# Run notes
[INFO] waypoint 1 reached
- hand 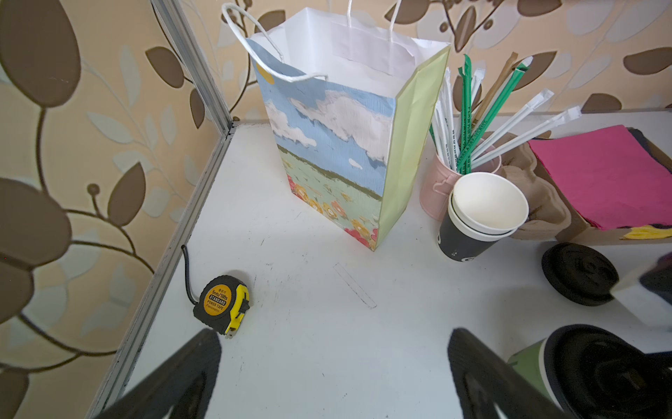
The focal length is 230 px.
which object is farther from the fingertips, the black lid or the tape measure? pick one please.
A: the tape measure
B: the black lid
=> B: the black lid
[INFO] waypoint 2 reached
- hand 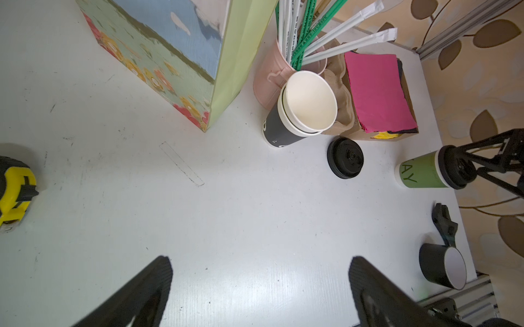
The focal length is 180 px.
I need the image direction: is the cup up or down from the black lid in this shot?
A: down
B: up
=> B: up
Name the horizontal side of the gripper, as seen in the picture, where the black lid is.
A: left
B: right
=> B: right
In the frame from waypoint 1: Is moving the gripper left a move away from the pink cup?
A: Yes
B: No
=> A: Yes
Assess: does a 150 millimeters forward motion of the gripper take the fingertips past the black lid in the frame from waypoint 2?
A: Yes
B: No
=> B: No
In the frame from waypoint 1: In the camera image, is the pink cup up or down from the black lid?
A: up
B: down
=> A: up
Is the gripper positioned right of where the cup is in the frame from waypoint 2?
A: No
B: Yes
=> A: No
